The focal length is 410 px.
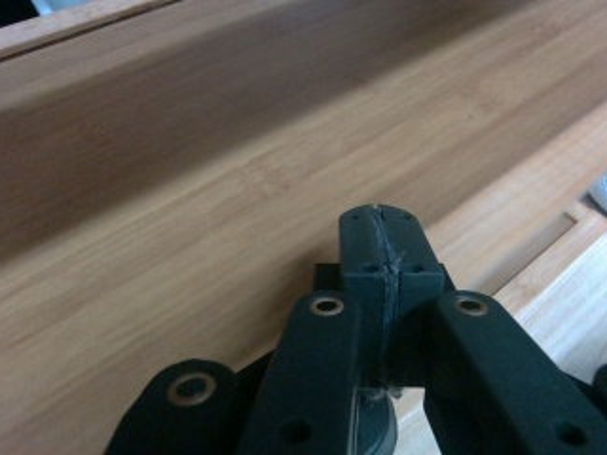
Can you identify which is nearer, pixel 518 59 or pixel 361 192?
pixel 361 192

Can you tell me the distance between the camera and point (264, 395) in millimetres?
54

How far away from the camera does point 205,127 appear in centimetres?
16.4

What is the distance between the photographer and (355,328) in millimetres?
66

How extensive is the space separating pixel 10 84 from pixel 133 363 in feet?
0.499

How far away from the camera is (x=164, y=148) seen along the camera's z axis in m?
0.158

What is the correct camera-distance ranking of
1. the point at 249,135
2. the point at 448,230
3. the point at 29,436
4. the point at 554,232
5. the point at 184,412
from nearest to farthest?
the point at 184,412 → the point at 29,436 → the point at 448,230 → the point at 249,135 → the point at 554,232

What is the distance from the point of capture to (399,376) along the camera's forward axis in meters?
0.081

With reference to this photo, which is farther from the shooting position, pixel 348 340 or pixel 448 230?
pixel 448 230

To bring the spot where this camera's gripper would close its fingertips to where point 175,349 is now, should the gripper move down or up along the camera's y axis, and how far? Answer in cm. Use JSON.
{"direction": "down", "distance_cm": 2.5}

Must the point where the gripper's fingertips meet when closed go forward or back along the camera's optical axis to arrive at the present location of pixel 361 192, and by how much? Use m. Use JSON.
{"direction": "forward", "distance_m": 0.026}

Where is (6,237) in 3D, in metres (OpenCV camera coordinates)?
(-0.095, 0.003, 0.139)

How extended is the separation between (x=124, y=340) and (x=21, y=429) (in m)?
0.029

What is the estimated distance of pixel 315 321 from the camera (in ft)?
0.223

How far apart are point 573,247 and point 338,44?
0.260 m

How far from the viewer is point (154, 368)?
0.109 metres

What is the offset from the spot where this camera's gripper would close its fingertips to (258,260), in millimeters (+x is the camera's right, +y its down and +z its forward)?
(-32, 2, 13)

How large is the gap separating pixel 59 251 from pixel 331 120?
0.338 feet

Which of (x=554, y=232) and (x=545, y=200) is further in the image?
(x=554, y=232)

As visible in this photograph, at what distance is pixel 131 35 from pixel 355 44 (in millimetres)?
110

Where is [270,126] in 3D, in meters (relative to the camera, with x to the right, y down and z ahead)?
(-0.013, -0.039, 0.161)

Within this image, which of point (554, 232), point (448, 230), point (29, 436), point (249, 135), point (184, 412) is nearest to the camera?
point (184, 412)

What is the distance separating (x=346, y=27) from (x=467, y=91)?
2.86 inches

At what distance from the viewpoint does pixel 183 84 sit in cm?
18.2

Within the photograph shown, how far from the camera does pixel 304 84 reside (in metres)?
0.176

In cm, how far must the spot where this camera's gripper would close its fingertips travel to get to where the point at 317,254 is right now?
1.9

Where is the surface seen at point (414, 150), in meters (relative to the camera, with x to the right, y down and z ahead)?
(0.041, -0.028, 0.147)
